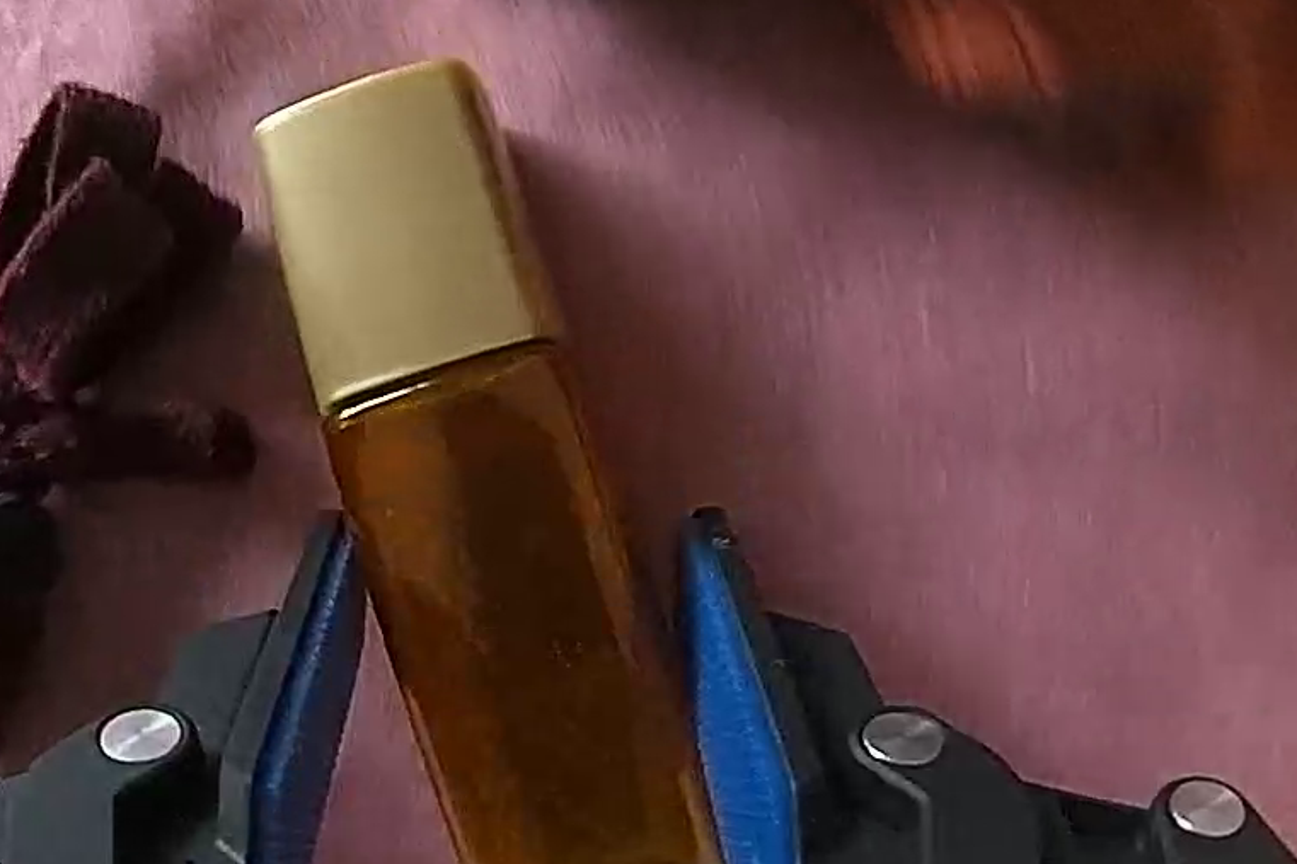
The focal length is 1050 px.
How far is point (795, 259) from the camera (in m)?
0.12
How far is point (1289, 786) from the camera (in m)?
0.10
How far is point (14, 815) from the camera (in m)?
0.06
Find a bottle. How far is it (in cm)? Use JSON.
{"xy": [524, 645], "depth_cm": 10.4}
